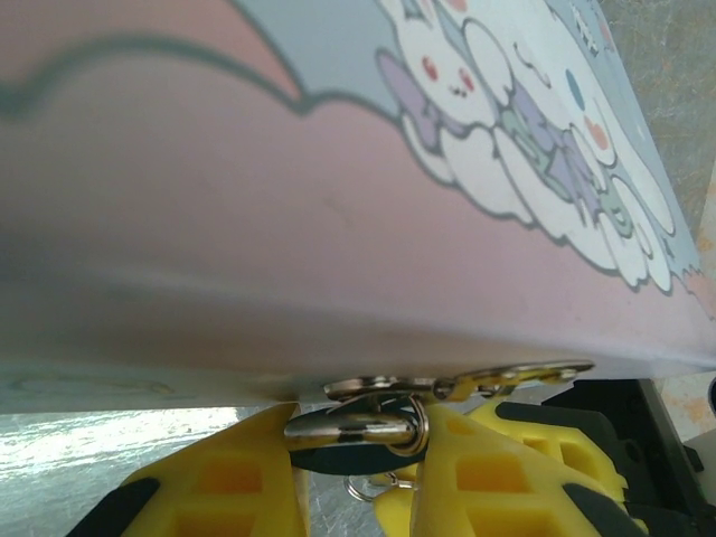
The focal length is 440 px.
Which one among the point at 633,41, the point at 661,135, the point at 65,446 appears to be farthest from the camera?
the point at 661,135

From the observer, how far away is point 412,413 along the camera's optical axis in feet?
0.235

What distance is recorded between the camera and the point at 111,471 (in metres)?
0.141

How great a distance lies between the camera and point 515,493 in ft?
0.197

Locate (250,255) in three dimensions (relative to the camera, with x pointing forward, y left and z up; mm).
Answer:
(33, 8, 1)

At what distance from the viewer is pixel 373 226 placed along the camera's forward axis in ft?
0.133

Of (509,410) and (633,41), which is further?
(633,41)

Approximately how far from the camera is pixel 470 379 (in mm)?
72

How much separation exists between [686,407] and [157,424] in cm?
66.4

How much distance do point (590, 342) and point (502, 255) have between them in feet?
0.075

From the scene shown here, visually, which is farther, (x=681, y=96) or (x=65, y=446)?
(x=681, y=96)

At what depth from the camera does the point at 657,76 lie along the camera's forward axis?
1.160 ft

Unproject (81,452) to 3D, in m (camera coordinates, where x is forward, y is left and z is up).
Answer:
(0.135, 0.084, -0.057)

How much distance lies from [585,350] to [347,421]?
3.7 centimetres

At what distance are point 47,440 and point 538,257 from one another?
0.144 meters

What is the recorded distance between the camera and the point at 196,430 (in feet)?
0.515

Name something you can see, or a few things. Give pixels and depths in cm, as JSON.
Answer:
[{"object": "padlock", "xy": [336, 458], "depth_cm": 7.1}]

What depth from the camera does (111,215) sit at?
2.8cm
